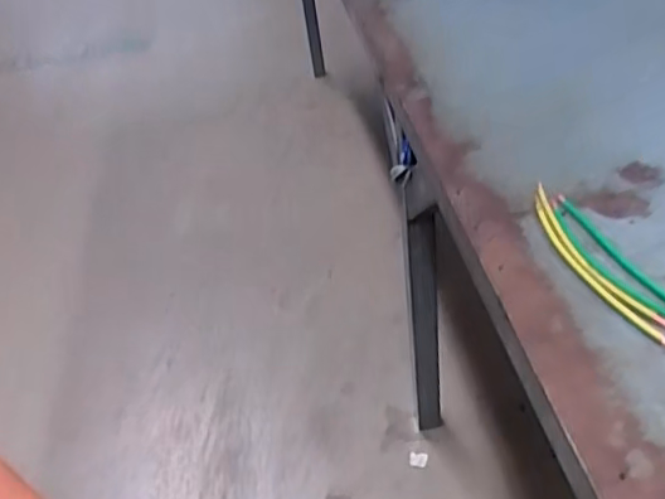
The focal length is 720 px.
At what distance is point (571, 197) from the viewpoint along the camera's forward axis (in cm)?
65.5

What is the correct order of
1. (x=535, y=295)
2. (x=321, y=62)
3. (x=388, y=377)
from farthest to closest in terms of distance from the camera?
(x=321, y=62), (x=388, y=377), (x=535, y=295)

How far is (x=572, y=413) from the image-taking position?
47.8 cm

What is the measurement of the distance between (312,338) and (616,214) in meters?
0.867

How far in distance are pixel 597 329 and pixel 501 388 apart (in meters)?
0.639

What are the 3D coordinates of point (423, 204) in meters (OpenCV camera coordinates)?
(0.107, -0.052, 0.844)

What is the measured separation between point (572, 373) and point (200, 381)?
3.276 ft

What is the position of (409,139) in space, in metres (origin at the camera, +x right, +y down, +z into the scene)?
(0.091, -0.130, 0.852)

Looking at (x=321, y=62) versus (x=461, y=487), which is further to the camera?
(x=321, y=62)

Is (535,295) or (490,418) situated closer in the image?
(535,295)

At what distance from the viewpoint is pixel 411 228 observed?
99.9 centimetres

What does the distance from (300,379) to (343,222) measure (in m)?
0.408

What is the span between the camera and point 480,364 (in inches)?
44.95

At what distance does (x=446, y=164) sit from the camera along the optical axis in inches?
28.82

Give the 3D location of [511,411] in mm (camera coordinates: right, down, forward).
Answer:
(288, 259, 1155)

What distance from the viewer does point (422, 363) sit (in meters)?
1.200

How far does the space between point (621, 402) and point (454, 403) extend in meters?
0.730

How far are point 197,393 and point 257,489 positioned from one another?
290mm

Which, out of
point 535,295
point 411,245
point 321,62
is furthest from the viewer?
point 321,62

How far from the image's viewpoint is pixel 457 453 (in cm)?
120.1

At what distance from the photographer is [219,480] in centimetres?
119.7

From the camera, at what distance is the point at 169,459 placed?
124.4 centimetres
